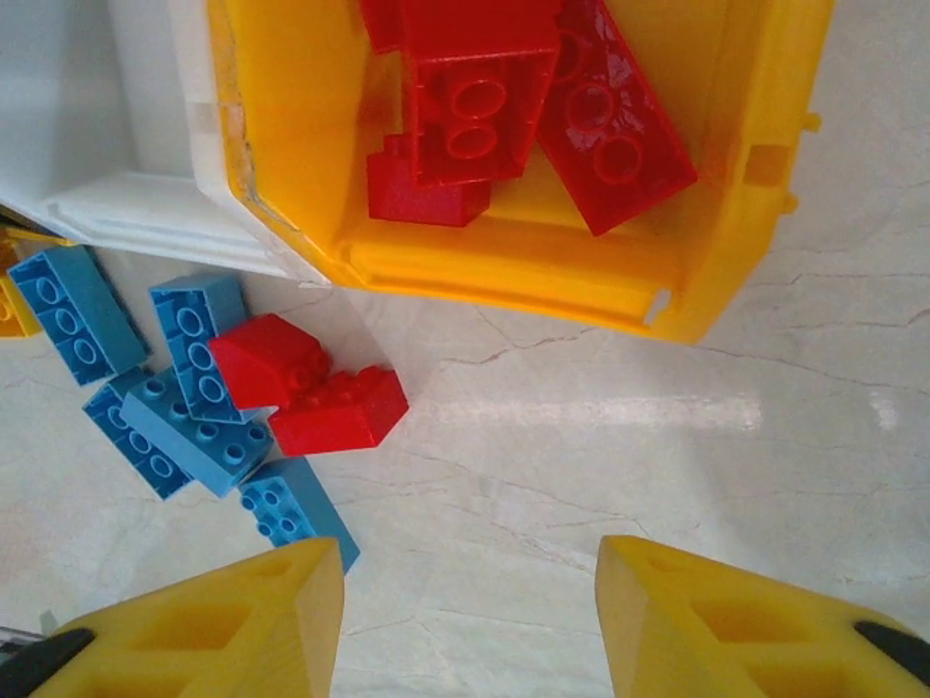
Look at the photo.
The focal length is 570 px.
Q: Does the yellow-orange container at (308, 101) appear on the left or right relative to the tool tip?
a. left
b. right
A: a.
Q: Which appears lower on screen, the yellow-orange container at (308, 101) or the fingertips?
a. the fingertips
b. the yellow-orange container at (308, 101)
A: a.
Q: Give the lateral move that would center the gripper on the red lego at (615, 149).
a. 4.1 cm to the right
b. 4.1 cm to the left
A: a.
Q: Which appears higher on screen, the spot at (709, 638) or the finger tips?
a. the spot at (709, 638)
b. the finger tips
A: b.
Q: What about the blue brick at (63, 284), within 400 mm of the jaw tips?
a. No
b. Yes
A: b.
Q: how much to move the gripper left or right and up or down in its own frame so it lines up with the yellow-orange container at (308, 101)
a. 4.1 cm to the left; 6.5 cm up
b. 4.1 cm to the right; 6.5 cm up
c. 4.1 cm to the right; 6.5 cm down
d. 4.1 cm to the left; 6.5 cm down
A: a.
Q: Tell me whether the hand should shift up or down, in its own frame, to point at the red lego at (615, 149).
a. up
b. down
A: a.
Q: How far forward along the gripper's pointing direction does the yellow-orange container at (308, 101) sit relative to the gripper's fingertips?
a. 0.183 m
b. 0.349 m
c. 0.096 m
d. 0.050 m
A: c.
